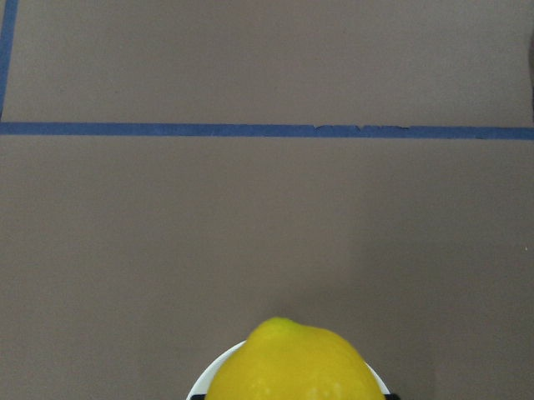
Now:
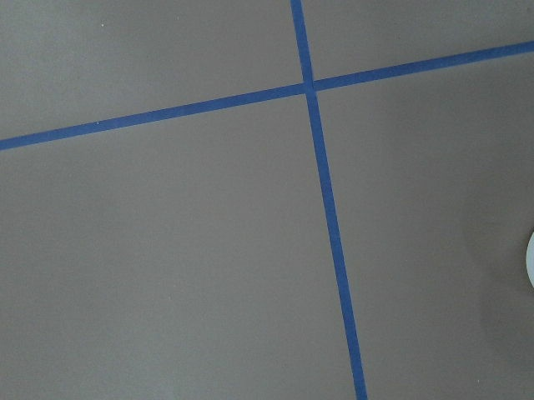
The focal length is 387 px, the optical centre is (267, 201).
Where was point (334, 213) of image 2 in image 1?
out of view
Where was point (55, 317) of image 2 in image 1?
out of view
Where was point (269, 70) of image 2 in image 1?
out of view
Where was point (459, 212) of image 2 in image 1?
[138, 309]
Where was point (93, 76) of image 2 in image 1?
out of view
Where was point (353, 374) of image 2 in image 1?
out of view
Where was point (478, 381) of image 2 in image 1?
out of view
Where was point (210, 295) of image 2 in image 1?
out of view
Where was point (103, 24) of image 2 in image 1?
out of view
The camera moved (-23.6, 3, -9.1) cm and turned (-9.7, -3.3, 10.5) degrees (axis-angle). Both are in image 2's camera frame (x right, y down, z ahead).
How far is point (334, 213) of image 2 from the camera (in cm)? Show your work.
Match in image 1: out of view, so can't triangulate
Depth ≈ 36.6 cm
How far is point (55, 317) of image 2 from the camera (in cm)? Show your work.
Match in image 1: out of view, so can't triangulate
Depth ≈ 38.6 cm
